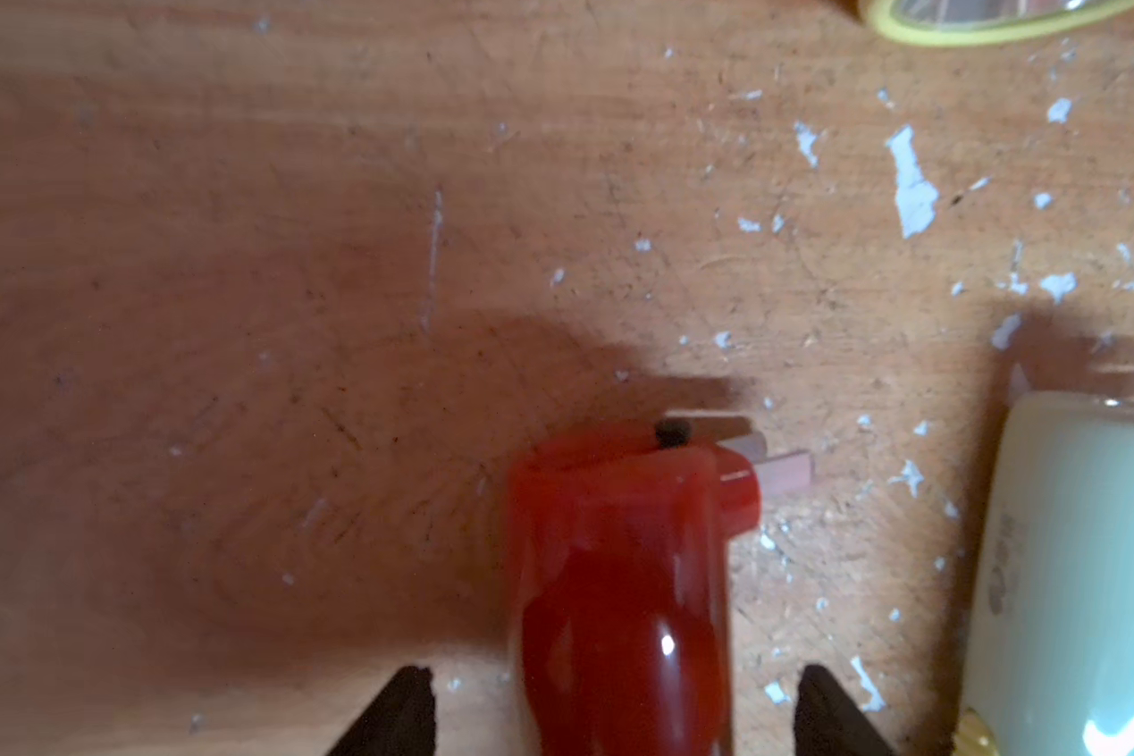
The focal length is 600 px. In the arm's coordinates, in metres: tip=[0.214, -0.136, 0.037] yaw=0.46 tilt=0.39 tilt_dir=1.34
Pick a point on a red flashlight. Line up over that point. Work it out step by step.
Red flashlight: pixel (622, 671)
Spot straight below the gripper: (609, 694)
Offset right in the picture ≈ -0.002 m
Offset up in the picture ≈ 0.013 m
Picture right, in the arm's axes = (cos(yaw), sin(yaw)) = (cos(0.46), sin(0.46)) = (0.896, 0.444)
Picture up, in the arm's axes = (-sin(yaw), cos(yaw)) = (-0.444, 0.896)
Move = offset right × picture right + offset up × picture up = -0.002 × (0.896, 0.444) + 0.013 × (-0.444, 0.896) = (-0.008, 0.011) m
New position = tip + move = (0.214, -0.136) + (-0.008, 0.011) = (0.206, -0.125) m
Distance to move = √((-0.008)² + 0.011²) = 0.014 m
Already lined up (within 0.02 m)? 0.014 < 0.02, so yes
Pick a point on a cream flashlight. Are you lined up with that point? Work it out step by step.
Cream flashlight: pixel (1087, 625)
Spot straight below the gripper: (609, 694)
Offset right in the picture ≈ 0.093 m
Offset up in the picture ≈ -0.002 m
Picture right, in the arm's axes = (cos(yaw), sin(yaw)) = (cos(0.46), sin(0.46)) = (0.896, 0.444)
Picture up, in the arm's axes = (-sin(yaw), cos(yaw)) = (-0.444, 0.896)
Move = offset right × picture right + offset up × picture up = 0.093 × (0.896, 0.444) + (-0.002) × (-0.444, 0.896) = (0.084, 0.040) m
New position = tip + move = (0.214, -0.136) + (0.084, 0.040) = (0.298, -0.096) m
Distance to move = √(0.084² + 0.040²) = 0.093 m
Lined up (within 0.02 m)? 0.093 ≥ 0.02, so no
